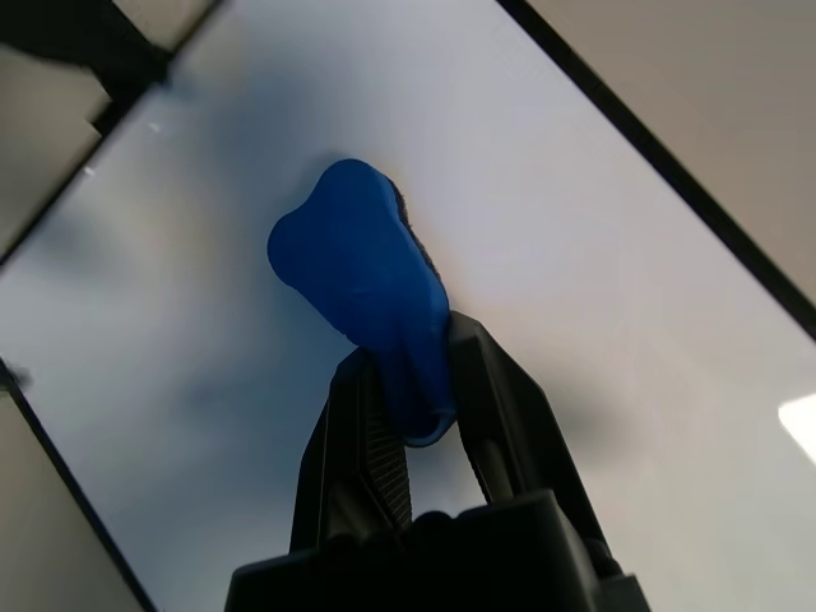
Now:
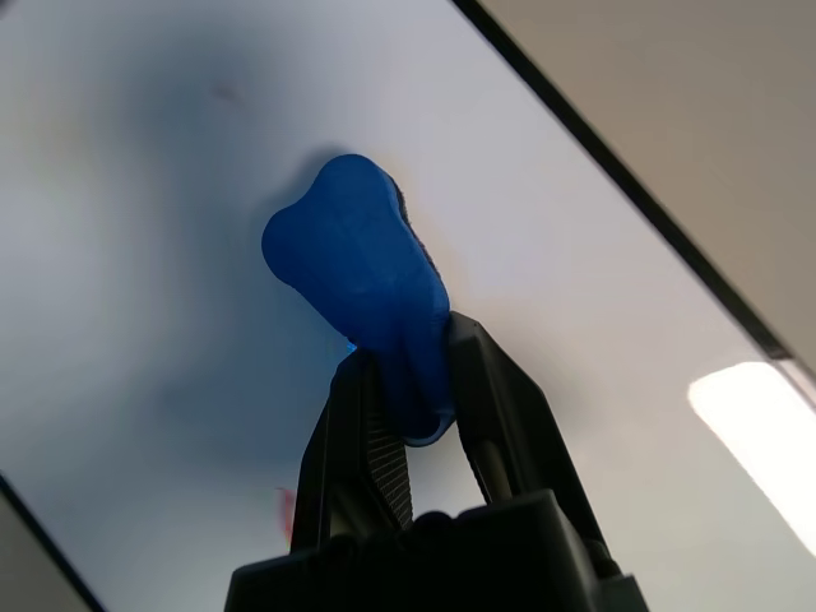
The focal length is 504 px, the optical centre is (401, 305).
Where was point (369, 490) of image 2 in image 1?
on the gripper
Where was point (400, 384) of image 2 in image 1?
moved
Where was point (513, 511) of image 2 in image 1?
on the gripper
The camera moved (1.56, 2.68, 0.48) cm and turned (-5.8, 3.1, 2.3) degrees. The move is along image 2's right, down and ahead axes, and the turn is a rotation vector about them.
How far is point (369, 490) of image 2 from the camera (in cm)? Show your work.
In image 1: it moves with the camera, so can't triangulate
Depth by eye ≈ 9.0 cm
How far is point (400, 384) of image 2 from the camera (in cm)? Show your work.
In image 1: it moved, so can't triangulate
Depth by eye ≈ 12.3 cm
